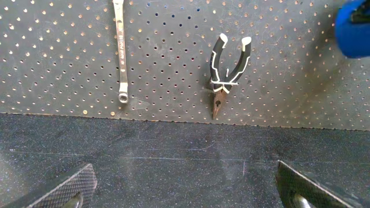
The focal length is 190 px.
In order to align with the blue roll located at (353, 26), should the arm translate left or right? right
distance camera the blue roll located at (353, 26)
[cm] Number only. 26.9
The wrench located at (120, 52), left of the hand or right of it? left
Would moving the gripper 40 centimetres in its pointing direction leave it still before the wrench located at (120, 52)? no
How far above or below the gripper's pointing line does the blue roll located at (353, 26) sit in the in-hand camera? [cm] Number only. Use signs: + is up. 5.5
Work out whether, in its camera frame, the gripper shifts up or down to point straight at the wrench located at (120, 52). up
